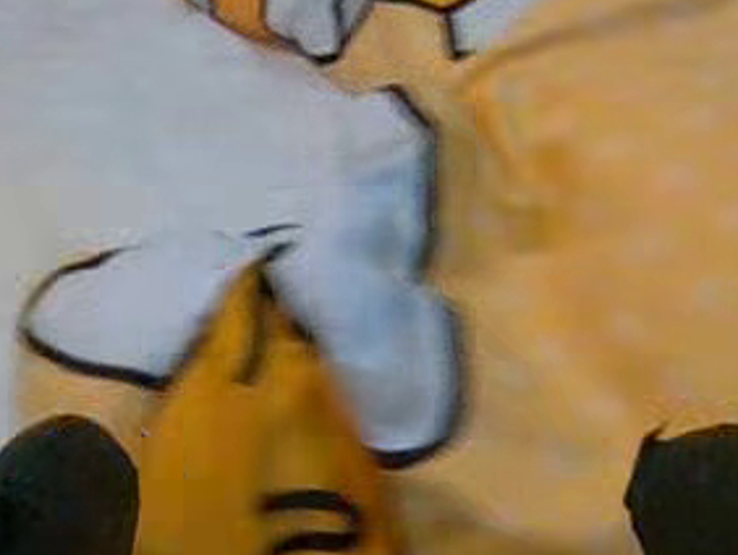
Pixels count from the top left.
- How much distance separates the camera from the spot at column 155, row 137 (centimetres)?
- I'd say 51.1 centimetres.
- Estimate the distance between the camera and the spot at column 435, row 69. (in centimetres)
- Looks like 45.4 centimetres.
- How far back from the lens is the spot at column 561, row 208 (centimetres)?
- I'd estimate 35.4 centimetres.
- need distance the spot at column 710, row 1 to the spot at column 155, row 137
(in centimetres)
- It's about 25.3 centimetres.
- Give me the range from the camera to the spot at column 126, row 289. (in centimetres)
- I'd estimate 36.7 centimetres.
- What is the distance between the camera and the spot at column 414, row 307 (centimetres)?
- 31.5 centimetres or so.
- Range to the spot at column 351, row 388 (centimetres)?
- Close to 30.3 centimetres.
